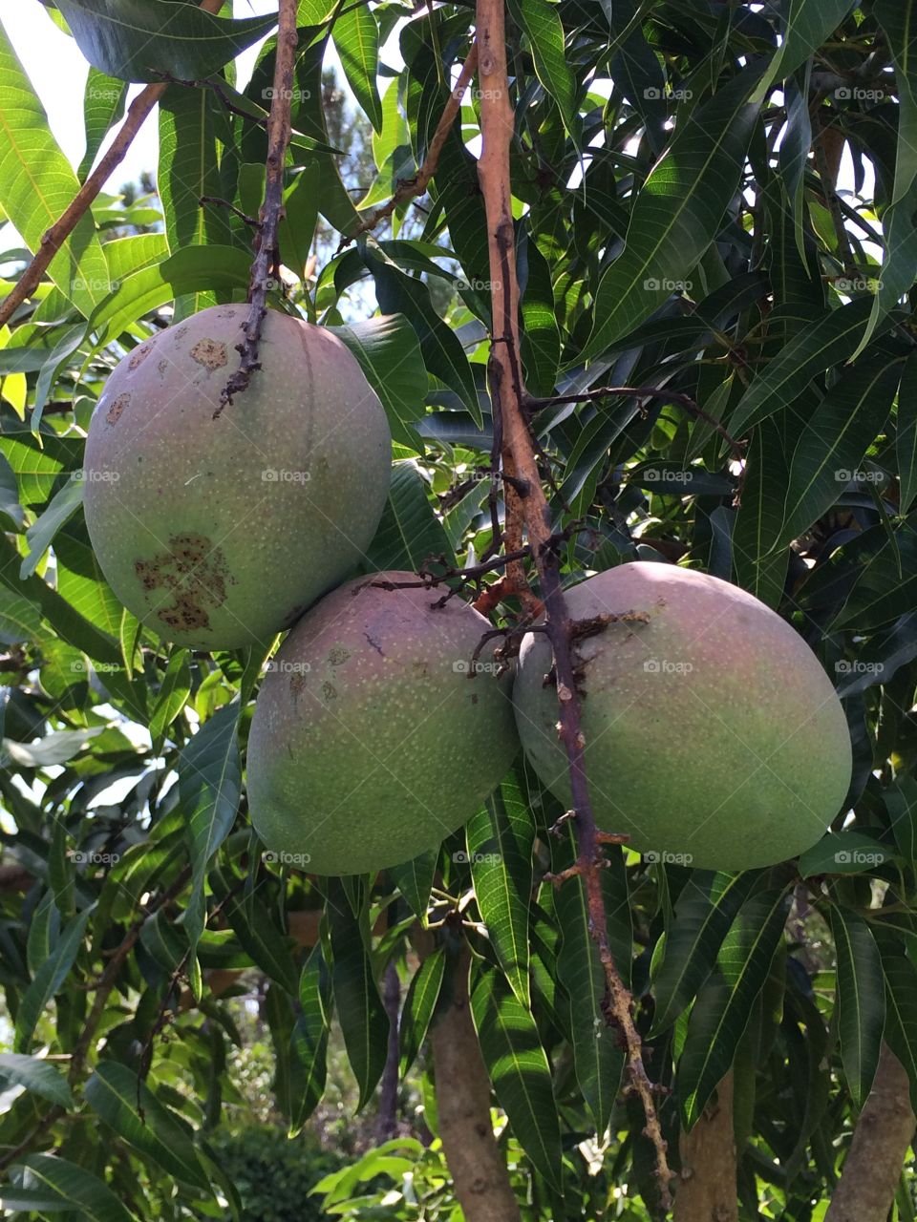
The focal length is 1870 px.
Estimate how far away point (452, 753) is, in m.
0.599
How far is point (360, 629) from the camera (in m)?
0.604
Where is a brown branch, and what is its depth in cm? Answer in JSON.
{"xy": [634, 393], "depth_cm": 60.2}
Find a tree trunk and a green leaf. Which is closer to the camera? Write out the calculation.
Tree trunk: at (392, 1059), depth ≈ 261.4 cm
Green leaf: at (590, 974), depth ≈ 79.1 cm
Depths: 79.1 < 261.4
Answer: green leaf
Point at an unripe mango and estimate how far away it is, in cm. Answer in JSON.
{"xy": [234, 476], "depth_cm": 58.8}
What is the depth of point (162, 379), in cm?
60.2
